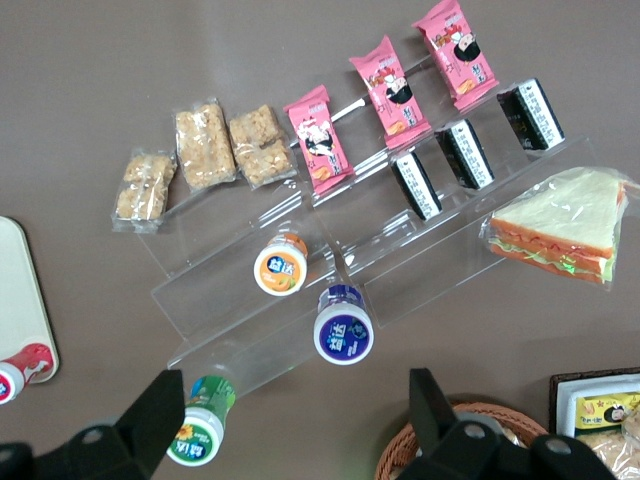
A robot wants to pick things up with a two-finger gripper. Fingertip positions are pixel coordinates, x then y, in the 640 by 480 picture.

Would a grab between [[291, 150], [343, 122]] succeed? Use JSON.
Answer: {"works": true}

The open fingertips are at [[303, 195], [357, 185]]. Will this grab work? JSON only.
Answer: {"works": false, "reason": "slips"}

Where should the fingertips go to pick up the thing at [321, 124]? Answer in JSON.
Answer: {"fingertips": [[295, 151], [343, 133]]}

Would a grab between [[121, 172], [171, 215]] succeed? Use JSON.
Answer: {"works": true}

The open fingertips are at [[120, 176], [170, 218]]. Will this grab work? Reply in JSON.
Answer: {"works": true}

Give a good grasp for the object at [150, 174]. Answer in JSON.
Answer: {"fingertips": [[116, 184], [177, 196]]}

